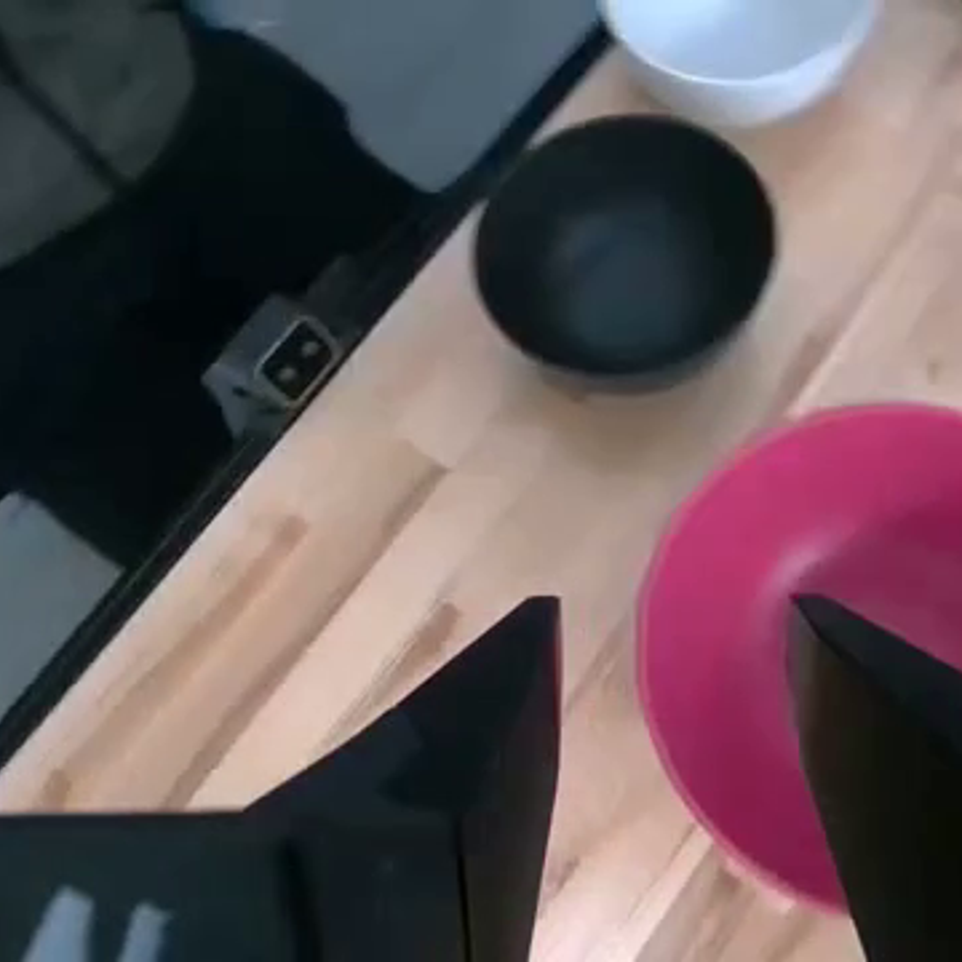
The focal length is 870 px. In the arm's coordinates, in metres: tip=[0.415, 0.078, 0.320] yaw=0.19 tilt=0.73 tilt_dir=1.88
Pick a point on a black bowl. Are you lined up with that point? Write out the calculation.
Black bowl: at (629, 217)
Where the gripper would land, going straight down: (697, 747)
Error right in the picture ≈ -0.027 m
Error up in the picture ≈ 0.282 m
Picture right, in the arm's axes = (cos(yaw), sin(yaw)) = (cos(0.19), sin(0.19)) = (0.982, 0.189)
Picture up, in the arm's axes = (-sin(yaw), cos(yaw)) = (-0.189, 0.982)
Move = error right × picture right + error up × picture up = -0.027 × (0.982, 0.189) + 0.282 × (-0.189, 0.982) = (-0.080, 0.272) m
Target = tip + move = (0.415, 0.078) + (-0.080, 0.272) = (0.335, 0.350) m
Distance to move = √((-0.080)² + 0.272²) = 0.284 m
Lined up (within 0.02 m)? 0.284 ≥ 0.02, so no
